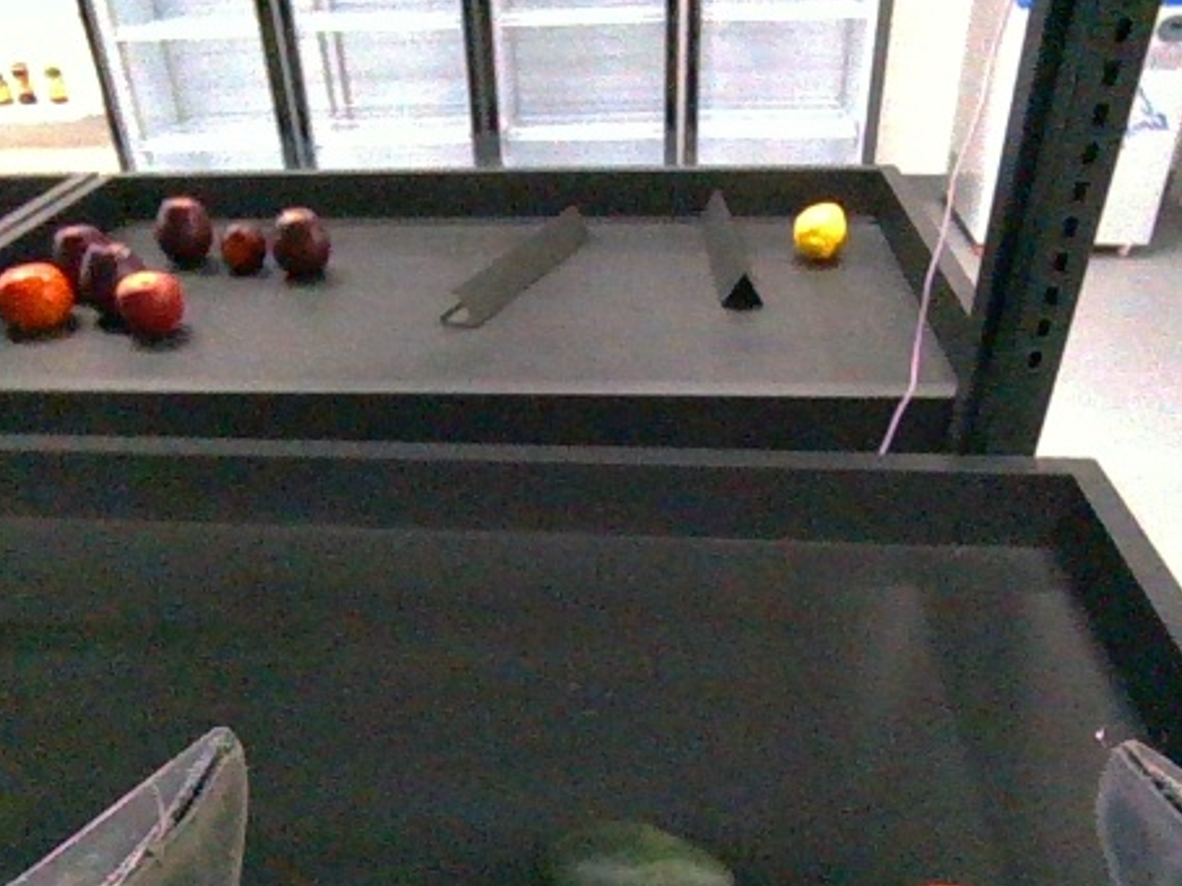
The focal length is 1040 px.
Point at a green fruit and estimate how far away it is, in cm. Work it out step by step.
Pixel: (628, 882)
Opposite edges: (550, 882), (732, 882)
Size in the image = 732 - 550 = 182 px
Actual size ≈ 9.3 cm
Distance = focal length * actual size / size in the image = 1040 * 9.3 / 182 = 53.1 cm
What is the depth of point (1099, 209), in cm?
71.6
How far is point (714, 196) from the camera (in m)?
1.500
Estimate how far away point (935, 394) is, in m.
0.878
